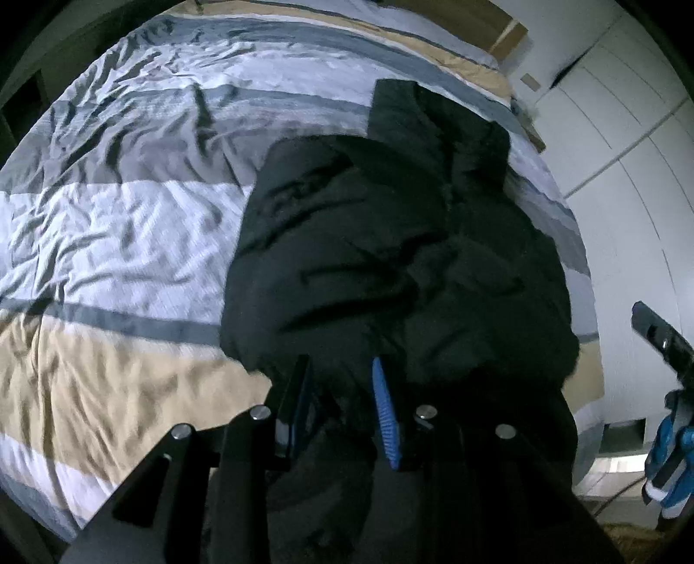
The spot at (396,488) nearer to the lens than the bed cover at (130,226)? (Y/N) Y
